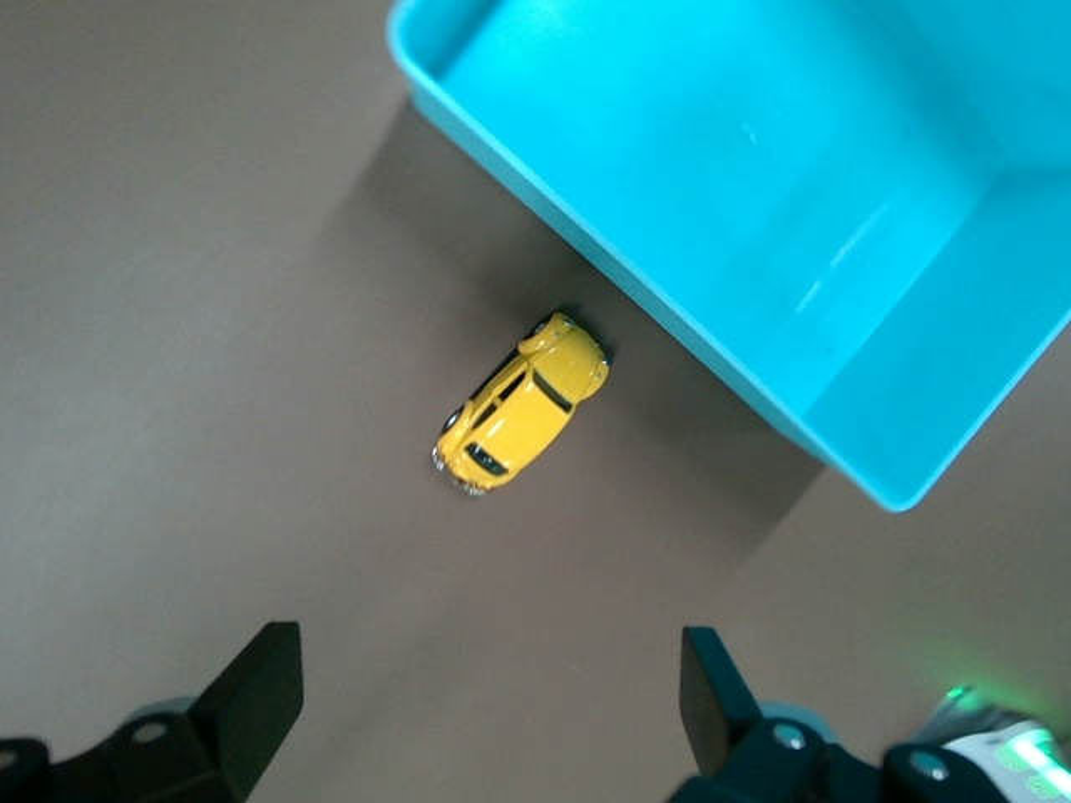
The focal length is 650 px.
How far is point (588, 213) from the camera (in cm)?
35.7
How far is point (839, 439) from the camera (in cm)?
38.9
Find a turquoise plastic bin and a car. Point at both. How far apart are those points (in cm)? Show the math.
Turquoise plastic bin: at (824, 184), depth ≈ 38.5 cm
Car: at (556, 368), depth ≈ 34.8 cm
Gap across the image ≈ 19.6 cm
Depth gap = 38.5 - 34.8 = 3.7 cm
Distance = √(gap across the image² + depth gap²) = √(19.6² + 3.7²) = 19.9 cm
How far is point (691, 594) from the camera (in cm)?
43.7
